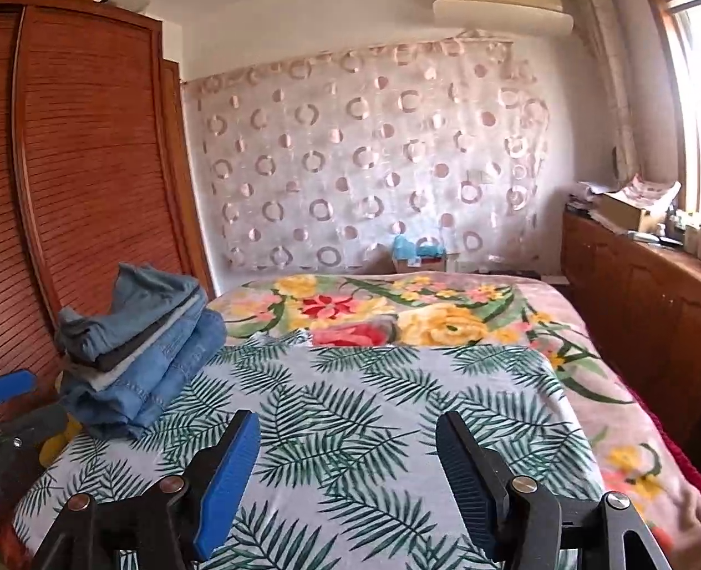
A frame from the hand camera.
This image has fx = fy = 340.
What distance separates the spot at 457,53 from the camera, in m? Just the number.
1.637
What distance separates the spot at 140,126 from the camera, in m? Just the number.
1.374
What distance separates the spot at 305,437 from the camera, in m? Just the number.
0.346
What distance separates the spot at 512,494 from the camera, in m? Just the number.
0.068
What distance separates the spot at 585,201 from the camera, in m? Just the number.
1.636
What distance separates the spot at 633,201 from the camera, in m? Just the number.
1.366
